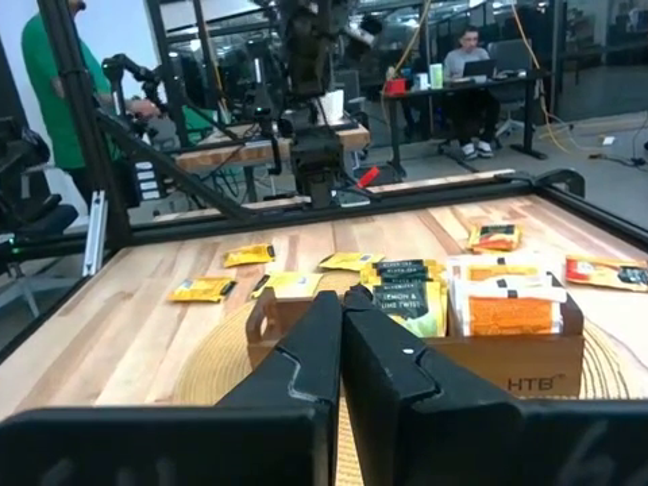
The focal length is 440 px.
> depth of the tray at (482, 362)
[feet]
1.0
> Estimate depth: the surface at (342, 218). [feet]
2.5
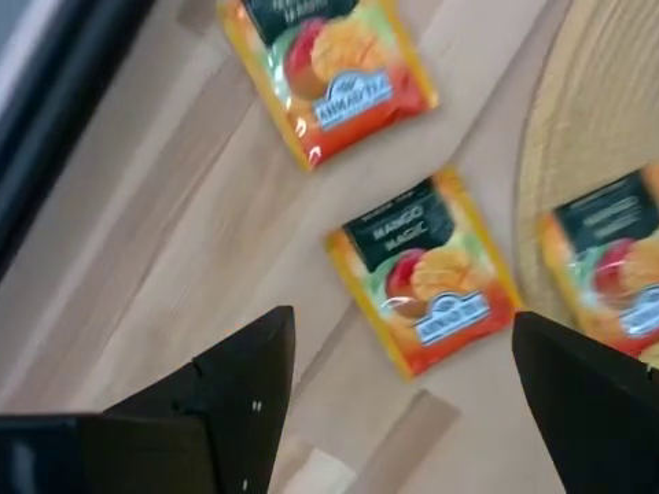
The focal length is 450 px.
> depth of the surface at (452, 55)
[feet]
0.6
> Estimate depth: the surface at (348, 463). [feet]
0.7
